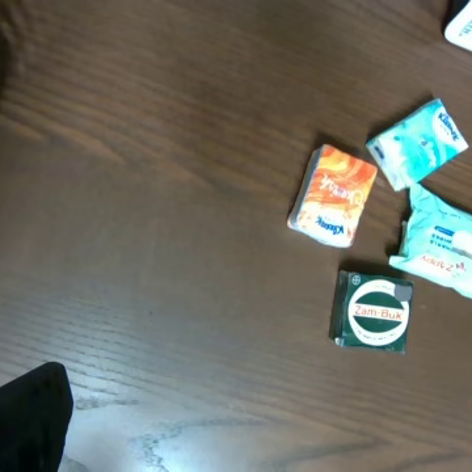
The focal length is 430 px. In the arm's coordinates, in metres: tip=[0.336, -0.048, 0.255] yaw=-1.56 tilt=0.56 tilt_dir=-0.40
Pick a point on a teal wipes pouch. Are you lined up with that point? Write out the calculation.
Teal wipes pouch: pixel (460, 251)
Going straight down, the gripper lands at: (191, 294)
Error right in the picture ~ 0.227 m
Error up in the picture ~ 0.039 m
Picture right, in the arm's axes = (cos(yaw), sin(yaw)) = (cos(-1.56), sin(-1.56)) = (0.011, -1.000)
Picture up, in the arm's axes = (-sin(yaw), cos(yaw)) = (1.000, 0.011)
Move = error right * picture right + error up * picture up = 0.227 * (0.011, -1.000) + 0.039 * (1.000, 0.011) = (0.041, -0.227) m
Target = tip + move = (0.336, -0.048) + (0.041, -0.227) = (0.377, -0.275) m
Length of the move = sqrt(0.041**2 + (-0.227)**2) = 0.231 m
Lined up (within 0.02 m)? 0.231 >= 0.02, so no
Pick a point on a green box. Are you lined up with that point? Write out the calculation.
Green box: pixel (374, 296)
Going straight down, the gripper lands at: (191, 294)
Error right in the picture ~ 0.150 m
Error up in the picture ~ -0.002 m
Picture right, in the arm's axes = (cos(yaw), sin(yaw)) = (cos(-1.56), sin(-1.56)) = (0.011, -1.000)
Picture up, in the arm's axes = (-sin(yaw), cos(yaw)) = (1.000, 0.011)
Move = error right * picture right + error up * picture up = 0.150 * (0.011, -1.000) + (-0.002) * (1.000, 0.011) = (0.000, -0.150) m
Target = tip + move = (0.336, -0.048) + (0.000, -0.150) = (0.336, -0.198) m
Length of the move = sqrt(0.000**2 + (-0.150)**2) = 0.150 m
Lined up (within 0.02 m)? 0.150 >= 0.02, so no
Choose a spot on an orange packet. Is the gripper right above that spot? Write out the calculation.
Orange packet: pixel (324, 216)
Going straight down, the gripper lands at: (191, 294)
Error right in the picture ~ 0.104 m
Error up in the picture ~ 0.064 m
Picture right, in the arm's axes = (cos(yaw), sin(yaw)) = (cos(-1.56), sin(-1.56)) = (0.011, -1.000)
Picture up, in the arm's axes = (-sin(yaw), cos(yaw)) = (1.000, 0.011)
Move = error right * picture right + error up * picture up = 0.104 * (0.011, -1.000) + 0.064 * (1.000, 0.011) = (0.065, -0.103) m
Target = tip + move = (0.336, -0.048) + (0.065, -0.103) = (0.401, -0.151) m
Length of the move = sqrt(0.065**2 + (-0.103)**2) = 0.122 m
Lined up (within 0.02 m)? 0.122 >= 0.02, so no
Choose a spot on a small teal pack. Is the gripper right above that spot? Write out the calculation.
Small teal pack: pixel (412, 150)
Going straight down, the gripper lands at: (191, 294)
Error right in the picture ~ 0.182 m
Error up in the picture ~ 0.125 m
Picture right, in the arm's axes = (cos(yaw), sin(yaw)) = (cos(-1.56), sin(-1.56)) = (0.011, -1.000)
Picture up, in the arm's axes = (-sin(yaw), cos(yaw)) = (1.000, 0.011)
Move = error right * picture right + error up * picture up = 0.182 * (0.011, -1.000) + 0.125 * (1.000, 0.011) = (0.127, -0.181) m
Target = tip + move = (0.336, -0.048) + (0.127, -0.181) = (0.463, -0.229) m
Length of the move = sqrt(0.127**2 + (-0.181)**2) = 0.221 m
Lined up (within 0.02 m)? 0.221 >= 0.02, so no
